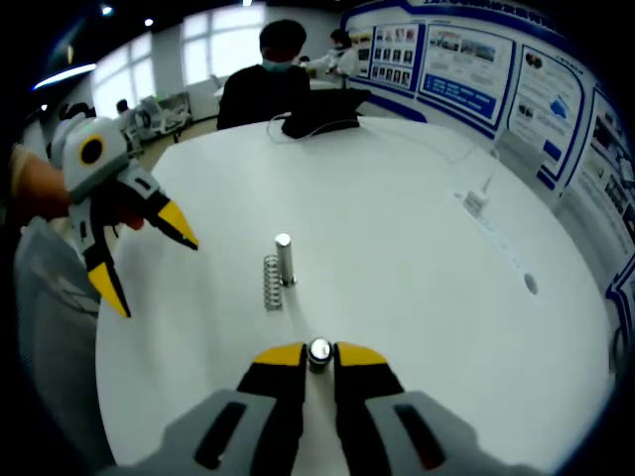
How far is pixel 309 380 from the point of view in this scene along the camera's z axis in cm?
13.5

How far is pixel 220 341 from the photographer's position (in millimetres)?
149

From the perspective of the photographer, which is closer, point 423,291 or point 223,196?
point 423,291

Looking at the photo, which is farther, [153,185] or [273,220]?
[273,220]

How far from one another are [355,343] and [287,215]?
16.9 cm

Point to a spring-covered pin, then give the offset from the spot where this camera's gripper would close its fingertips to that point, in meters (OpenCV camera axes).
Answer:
[318, 349], offset (-0.005, 0.003, -0.008)

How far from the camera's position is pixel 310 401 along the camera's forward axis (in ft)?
0.407

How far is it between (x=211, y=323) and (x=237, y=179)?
23.5 centimetres

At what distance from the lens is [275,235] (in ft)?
0.761

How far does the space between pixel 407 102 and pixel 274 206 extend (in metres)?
2.937

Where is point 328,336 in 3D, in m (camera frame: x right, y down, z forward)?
(0.007, 0.076, 0.161)

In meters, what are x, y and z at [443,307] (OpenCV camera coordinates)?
(0.124, 0.064, 0.179)

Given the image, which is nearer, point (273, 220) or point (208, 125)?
point (273, 220)

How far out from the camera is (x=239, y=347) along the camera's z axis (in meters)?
0.148

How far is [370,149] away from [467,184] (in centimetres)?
23.4

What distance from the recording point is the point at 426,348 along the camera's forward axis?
15.2 centimetres

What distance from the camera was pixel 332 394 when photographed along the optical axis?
0.129 meters

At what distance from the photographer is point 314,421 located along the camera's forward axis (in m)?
0.112
